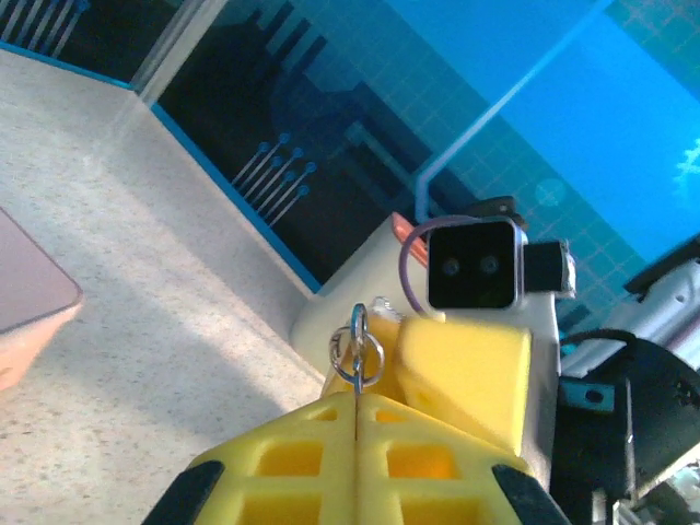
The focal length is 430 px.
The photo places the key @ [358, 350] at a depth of 0.11 m.
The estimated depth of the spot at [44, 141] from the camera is 0.48 m.
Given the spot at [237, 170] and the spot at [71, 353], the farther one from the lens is the spot at [237, 170].
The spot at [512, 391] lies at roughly 0.10 m from the camera.
